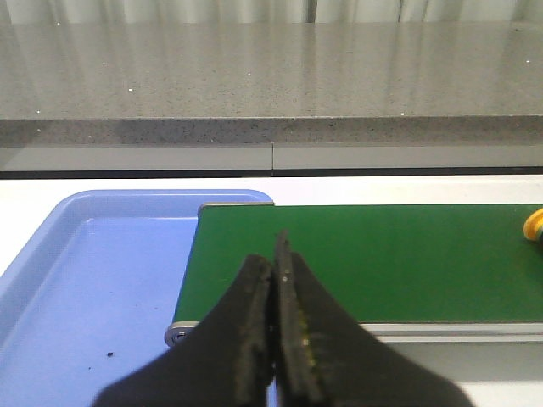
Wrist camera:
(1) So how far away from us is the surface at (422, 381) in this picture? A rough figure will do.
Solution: 63mm
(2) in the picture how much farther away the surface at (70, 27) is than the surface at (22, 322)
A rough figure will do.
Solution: 644mm
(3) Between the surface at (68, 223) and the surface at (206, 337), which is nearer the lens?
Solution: The surface at (206, 337)
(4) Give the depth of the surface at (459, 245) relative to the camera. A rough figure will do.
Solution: 380mm
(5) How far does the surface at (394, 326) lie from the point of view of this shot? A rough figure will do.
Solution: 310mm
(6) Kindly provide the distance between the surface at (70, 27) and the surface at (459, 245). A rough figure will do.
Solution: 1033mm
